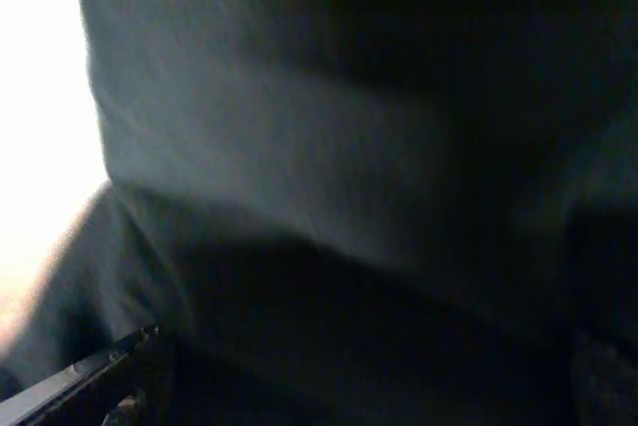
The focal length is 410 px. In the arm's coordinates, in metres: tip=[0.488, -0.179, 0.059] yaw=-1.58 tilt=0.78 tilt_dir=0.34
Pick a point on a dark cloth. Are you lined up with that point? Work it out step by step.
Dark cloth: pixel (379, 131)
Going straight down, the gripper lands at: (363, 342)
Gap right in the image ~ 0.011 m
Gap up in the image ~ 0.046 m
Image right, in the arm's axes = (cos(yaw), sin(yaw)) = (cos(-1.58), sin(-1.58)) = (-0.009, -1.000)
Image up, in the arm's axes = (-sin(yaw), cos(yaw)) = (1.000, -0.009)
Move = gap right * image right + gap up * image up = 0.011 * (-0.009, -1.000) + 0.046 * (1.000, -0.009) = (0.046, -0.011) m
New position = tip + move = (0.488, -0.179) + (0.046, -0.011) = (0.534, -0.190) m
Length of the move = sqrt(0.046**2 + (-0.011)**2) = 0.047 m
Lined up (within 0.02 m)? 0.047 >= 0.02, so no
